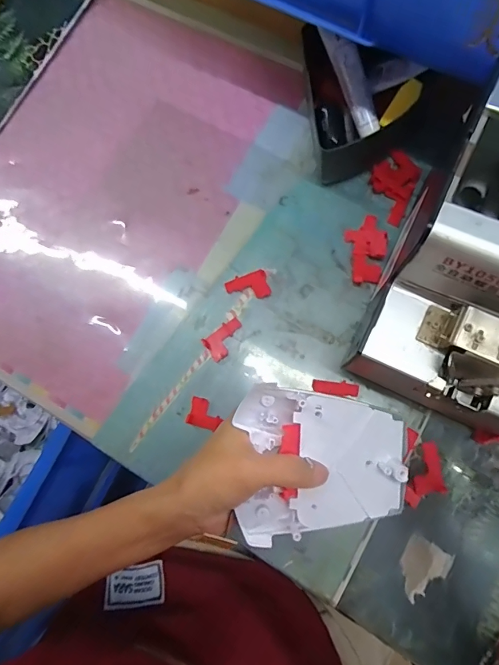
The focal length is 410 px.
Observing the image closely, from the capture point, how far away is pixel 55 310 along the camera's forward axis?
38.4 cm

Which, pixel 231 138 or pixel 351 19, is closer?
pixel 351 19

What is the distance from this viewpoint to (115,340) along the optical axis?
0.365 meters

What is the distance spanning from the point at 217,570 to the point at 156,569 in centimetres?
6.5

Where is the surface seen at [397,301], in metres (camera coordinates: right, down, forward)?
(0.098, -0.020, 0.269)

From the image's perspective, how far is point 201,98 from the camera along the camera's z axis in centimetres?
41.3

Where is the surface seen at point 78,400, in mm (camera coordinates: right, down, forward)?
(-151, 60, 361)

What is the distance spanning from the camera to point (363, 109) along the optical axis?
0.347 meters

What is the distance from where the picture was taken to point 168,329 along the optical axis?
1.189 feet

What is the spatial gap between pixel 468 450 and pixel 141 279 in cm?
30.9

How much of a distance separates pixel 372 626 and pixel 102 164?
45.9 centimetres

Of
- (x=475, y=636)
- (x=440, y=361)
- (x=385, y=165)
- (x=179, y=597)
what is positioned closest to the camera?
(x=440, y=361)

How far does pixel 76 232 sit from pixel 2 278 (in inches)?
3.27

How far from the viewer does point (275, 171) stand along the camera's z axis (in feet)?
1.259

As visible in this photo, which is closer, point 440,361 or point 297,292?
point 440,361

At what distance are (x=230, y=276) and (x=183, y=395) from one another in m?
0.112

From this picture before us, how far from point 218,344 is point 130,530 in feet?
0.506

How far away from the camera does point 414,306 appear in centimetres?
26.8

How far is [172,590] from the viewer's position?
418mm

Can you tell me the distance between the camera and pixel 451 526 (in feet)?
1.021

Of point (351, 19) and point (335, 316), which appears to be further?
point (335, 316)

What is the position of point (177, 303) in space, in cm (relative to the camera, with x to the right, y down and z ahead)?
(-6.4, -2.6, 36.5)

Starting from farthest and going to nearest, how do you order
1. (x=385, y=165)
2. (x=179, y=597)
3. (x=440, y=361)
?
(x=179, y=597) > (x=385, y=165) > (x=440, y=361)
